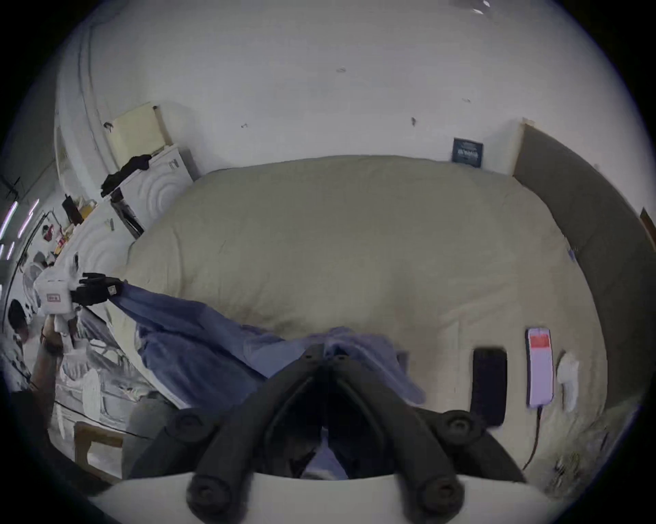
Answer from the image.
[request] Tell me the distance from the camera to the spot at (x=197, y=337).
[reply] I'd say 27.3 cm.
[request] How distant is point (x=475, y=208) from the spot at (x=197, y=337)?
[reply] That's roughly 78.4 cm.
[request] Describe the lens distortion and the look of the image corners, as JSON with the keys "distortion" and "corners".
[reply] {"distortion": "strong fisheye curve", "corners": "dark"}
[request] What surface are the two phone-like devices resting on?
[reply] A bed with a beige sheet
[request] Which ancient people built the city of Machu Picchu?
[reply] The Inca
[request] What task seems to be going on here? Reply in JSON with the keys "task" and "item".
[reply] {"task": "handling or folding fabric", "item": "blue cloth or garment"}
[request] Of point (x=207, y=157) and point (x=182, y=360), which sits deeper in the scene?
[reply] Point (x=207, y=157) is deeper.
